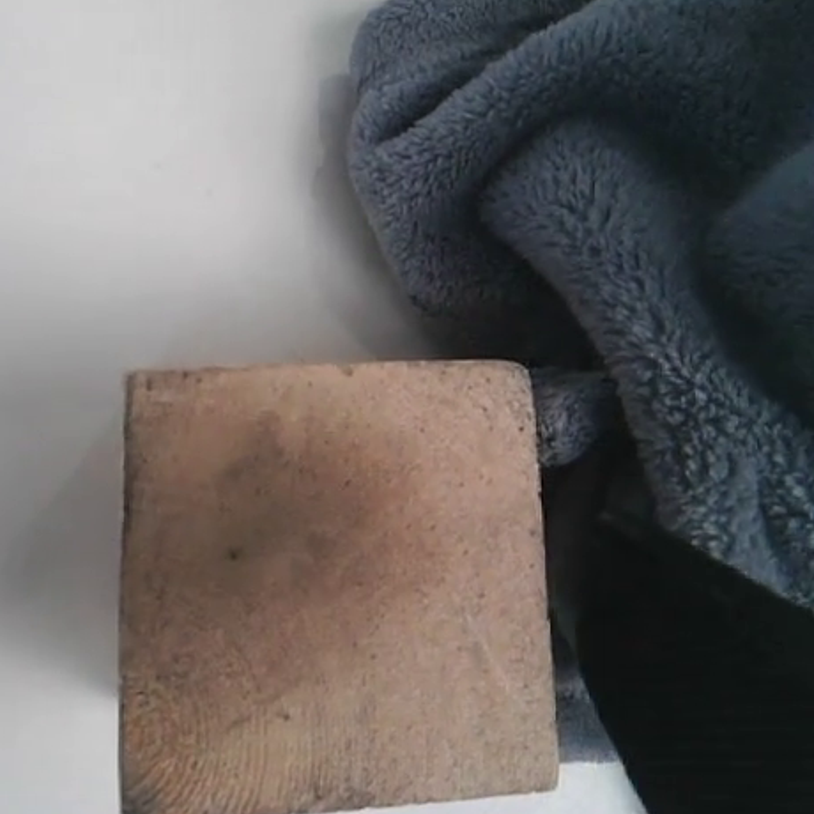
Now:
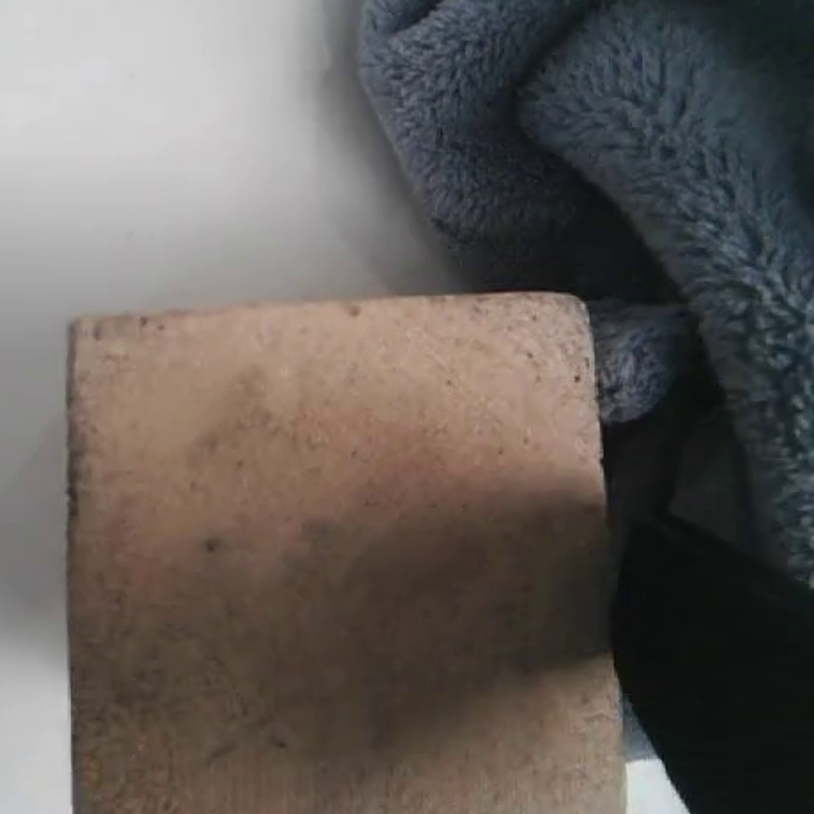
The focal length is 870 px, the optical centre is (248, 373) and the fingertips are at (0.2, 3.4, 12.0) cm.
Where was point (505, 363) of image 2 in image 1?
[465, 415]
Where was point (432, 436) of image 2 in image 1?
[408, 471]
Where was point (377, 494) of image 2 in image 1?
[365, 516]
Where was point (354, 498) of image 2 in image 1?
[347, 518]
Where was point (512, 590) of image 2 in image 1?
[469, 595]
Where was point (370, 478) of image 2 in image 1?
[360, 503]
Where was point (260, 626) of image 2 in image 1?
[271, 620]
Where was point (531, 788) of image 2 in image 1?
[483, 756]
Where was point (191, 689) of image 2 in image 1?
[216, 670]
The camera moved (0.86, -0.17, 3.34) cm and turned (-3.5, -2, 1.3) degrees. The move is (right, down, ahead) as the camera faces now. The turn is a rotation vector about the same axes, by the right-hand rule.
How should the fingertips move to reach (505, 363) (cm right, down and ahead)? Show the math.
Match in image 1: (465, 415)
Lens distortion: small
With the camera's turn undone = (465, 415) rotated by (3.5, 2, -1.3) degrees = (498, 357)
Disparity in x = 498 - 505 = -7 px, too small to triangulate
Estimated depth: about 12.7 cm
Right of the camera = (x - centre x) * depth / focal length = (505 - 248) * 12.7 / 870 = 3.8 cm
Down from the camera = (y - centre y) * depth / focal length = (363 - 373) * 12.7 / 870 = -0.1 cm
Offset = (right, down, depth) - fingertips = (3.8, -0.1, 12.7) - (0.2, 3.4, 12.0) = (3.6, -3.5, 0.7) cm
Between the fingers? no
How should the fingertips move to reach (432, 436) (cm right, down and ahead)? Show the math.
Match in image 1: (408, 471)
Lens distortion: small
With the camera's turn undone = (408, 471) rotated by (3.5, 2, -1.3) degrees = (440, 414)
Disparity in y = 414 - 436 = -22 px
Pixels from centre = 414 - 373 = 41 px
Depth = (focal length * move down - pixels from centre * move ahead) / disparity = (870 * (-0.17) - 41 * 3.34) / (-22) = (-147.9 - 136.94) / (-22) = -284.84 / (-22) = 12.9 cm
Right of the camera = (x - centre x) * depth / focal length = (432 - 248) * 12.9 / 870 = 2.7 cm
Down from the camera = (y - centre y) * depth / focal length = (436 - 373) * 12.9 / 870 = 0.9 cm
Offset = (right, down, depth) - fingertips = (2.7, 0.9, 12.9) - (0.2, 3.4, 12.0) = (2.5, -2.5, 0.9) cm
Between the fingers? no
